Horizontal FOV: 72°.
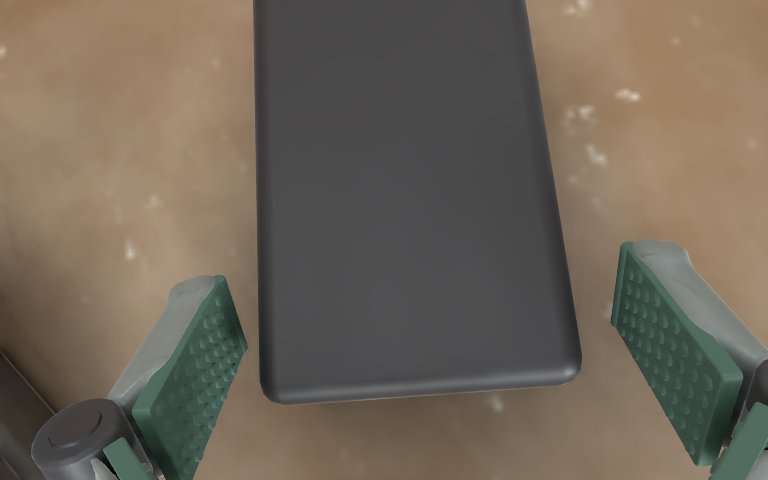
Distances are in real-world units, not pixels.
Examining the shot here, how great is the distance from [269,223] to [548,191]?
0.066 meters

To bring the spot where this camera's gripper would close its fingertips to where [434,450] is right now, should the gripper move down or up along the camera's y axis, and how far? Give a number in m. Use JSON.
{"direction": "down", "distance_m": 0.049}

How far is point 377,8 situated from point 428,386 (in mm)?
95

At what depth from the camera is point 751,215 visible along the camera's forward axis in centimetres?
16.4

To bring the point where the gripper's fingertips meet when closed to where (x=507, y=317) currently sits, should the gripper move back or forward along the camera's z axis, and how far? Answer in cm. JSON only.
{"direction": "back", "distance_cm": 2.0}

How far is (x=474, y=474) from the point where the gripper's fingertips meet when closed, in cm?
6.1

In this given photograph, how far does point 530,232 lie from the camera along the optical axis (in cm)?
11.9

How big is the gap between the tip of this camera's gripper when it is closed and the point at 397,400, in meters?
0.044

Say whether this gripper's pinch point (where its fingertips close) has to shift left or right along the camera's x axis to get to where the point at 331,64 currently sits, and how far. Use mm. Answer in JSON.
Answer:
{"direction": "left", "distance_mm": 23}

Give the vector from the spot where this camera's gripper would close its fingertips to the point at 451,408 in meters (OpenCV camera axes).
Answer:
(0.011, 0.037, 0.024)

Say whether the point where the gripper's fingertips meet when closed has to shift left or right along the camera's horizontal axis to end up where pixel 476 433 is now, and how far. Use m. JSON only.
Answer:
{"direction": "right", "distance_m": 0.018}

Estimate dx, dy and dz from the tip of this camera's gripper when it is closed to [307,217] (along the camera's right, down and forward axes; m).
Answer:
(-0.028, -0.020, -0.010)

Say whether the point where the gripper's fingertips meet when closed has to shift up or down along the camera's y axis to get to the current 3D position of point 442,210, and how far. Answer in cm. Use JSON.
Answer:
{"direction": "up", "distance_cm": 2.1}

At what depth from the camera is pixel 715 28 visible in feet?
0.590

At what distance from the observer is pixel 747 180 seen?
167 mm

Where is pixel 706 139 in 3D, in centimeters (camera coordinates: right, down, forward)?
(10.5, -3.3, 17.1)

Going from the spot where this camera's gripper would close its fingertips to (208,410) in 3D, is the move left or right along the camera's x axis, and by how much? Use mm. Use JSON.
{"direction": "left", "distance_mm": 48}

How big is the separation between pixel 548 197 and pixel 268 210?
0.066m

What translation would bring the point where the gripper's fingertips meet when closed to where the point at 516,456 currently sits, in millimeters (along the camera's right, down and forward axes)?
(30, 49, 20)

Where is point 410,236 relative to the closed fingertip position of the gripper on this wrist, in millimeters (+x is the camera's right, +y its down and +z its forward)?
(-3, -15, -13)
